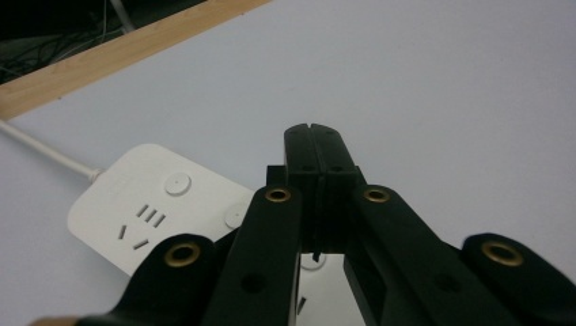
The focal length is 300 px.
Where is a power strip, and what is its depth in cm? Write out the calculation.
Location: (156, 198)
Edge pixels: (118, 265), (193, 164)
Apparent span = √((193 - 118)² + (265 - 164)²) = 126 px
Physical span ≈ 6.5 cm
Distance = focal length × physical span / apparent span = 300 × 6.5 / 126 = 15.5 cm
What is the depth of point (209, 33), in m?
0.317
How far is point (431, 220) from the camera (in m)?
0.180
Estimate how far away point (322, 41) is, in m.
0.295
